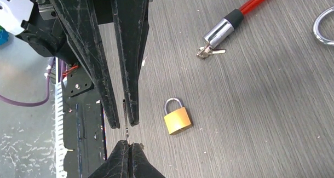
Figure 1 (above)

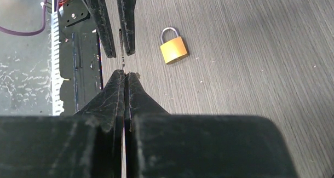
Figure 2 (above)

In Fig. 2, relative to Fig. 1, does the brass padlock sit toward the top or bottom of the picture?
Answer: top
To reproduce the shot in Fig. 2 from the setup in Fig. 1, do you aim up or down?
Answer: down
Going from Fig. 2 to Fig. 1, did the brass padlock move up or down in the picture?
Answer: down
